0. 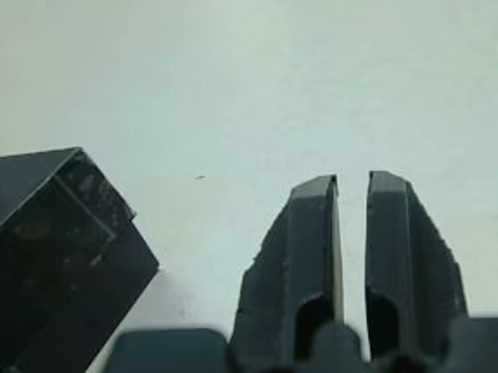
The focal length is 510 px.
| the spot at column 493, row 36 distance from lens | 9.1 inches. |
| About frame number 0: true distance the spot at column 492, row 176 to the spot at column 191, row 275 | 4.1 inches. |
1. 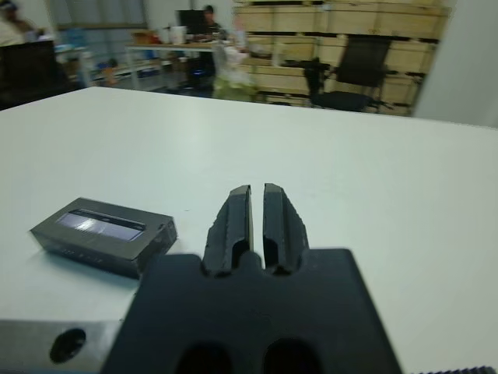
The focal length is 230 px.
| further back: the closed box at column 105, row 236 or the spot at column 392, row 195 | The spot at column 392, row 195. |
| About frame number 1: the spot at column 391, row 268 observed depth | 7.8 inches. |
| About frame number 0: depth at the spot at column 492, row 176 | 6.4 inches. |
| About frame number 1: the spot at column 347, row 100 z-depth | 72.1 inches. |
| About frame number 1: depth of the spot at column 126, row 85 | 132.3 inches. |
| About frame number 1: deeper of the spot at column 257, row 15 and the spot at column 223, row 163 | The spot at column 257, row 15. |
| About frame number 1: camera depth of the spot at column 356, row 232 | 9.2 inches. |
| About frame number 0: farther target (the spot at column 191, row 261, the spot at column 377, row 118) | The spot at column 377, row 118. |
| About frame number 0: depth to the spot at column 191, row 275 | 6.6 inches. |
